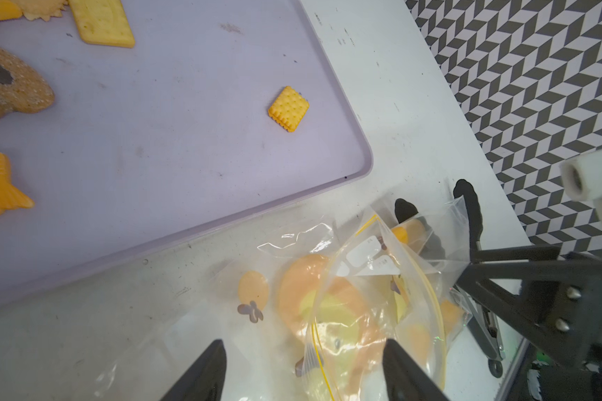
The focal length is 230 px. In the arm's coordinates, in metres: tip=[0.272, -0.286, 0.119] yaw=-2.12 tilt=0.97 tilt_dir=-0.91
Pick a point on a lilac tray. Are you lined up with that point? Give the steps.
Lilac tray: pixel (157, 154)
Spot straight below the gripper: (229, 334)
Offset right in the image: about -0.073 m
Offset up in the image: about 0.125 m
Image right, in the arm's axes = (cos(yaw), sin(yaw)) = (cos(-2.12), sin(-2.12)) = (-0.522, -0.853)
Image up, in the arm's axes = (-sin(yaw), cos(yaw)) = (0.853, -0.522)
Move = offset right * image right + offset up * image up = -0.073 * (-0.522, -0.853) + 0.125 * (0.853, -0.522) = (0.145, -0.003) m
Goal = tip + move = (0.272, -0.286) + (0.145, -0.003) = (0.417, -0.289) m
Distance to move = sqrt(0.145^2 + (-0.003)^2) = 0.145 m
Lined up (within 0.02 m)? 0.145 >= 0.02, so no
